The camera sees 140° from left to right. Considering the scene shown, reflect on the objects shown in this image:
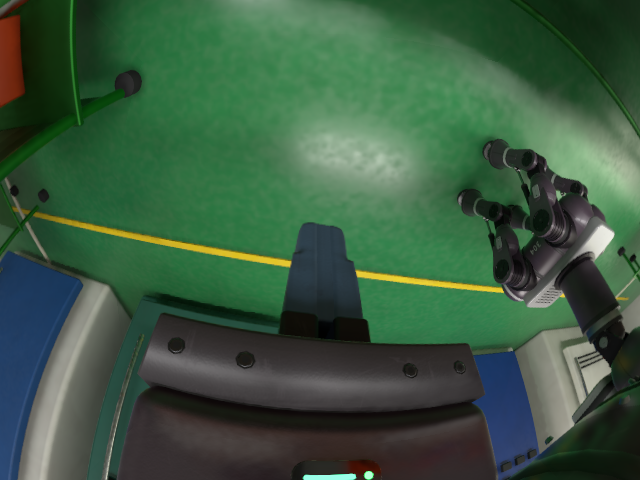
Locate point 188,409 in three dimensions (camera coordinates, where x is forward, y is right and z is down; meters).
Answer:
(0.043, -0.028, 0.036)

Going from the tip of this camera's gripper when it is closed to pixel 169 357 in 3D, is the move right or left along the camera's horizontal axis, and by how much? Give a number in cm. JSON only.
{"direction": "left", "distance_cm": 3.4}

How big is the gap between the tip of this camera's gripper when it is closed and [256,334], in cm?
7.2

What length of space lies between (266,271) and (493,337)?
2.511m

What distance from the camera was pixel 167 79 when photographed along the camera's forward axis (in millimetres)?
771

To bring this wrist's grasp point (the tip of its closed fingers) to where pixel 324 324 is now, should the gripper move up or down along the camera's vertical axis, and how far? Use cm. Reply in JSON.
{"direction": "down", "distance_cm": 2.0}

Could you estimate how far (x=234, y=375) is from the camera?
5.3 centimetres

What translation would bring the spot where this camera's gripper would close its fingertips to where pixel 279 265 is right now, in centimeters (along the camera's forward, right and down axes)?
(135.9, -23.0, 13.9)

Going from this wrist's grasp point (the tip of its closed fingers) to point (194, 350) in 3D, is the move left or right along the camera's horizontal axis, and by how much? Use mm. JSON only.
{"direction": "left", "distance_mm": 28}

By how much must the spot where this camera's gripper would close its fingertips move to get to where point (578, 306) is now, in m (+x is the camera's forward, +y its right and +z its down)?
(0.388, 0.813, 0.202)

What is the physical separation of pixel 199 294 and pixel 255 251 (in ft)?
2.280

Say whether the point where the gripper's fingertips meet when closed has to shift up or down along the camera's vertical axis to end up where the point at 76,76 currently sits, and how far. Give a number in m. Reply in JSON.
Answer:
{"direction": "up", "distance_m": 0.477}

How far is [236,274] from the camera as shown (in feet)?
5.119

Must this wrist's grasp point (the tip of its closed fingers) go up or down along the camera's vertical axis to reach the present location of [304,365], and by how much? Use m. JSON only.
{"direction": "down", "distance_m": 0.024}

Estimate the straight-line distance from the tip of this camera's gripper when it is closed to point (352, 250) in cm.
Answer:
127.8

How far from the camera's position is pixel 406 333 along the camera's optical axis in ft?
6.855

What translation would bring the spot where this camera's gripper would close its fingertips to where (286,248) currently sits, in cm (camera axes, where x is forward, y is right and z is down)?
(126.3, -17.6, 3.8)

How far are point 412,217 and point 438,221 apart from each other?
5.95 inches

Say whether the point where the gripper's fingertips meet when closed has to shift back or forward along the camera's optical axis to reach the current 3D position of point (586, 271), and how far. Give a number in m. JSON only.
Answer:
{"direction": "forward", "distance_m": 0.390}

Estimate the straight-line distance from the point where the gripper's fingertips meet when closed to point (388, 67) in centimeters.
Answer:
91.9
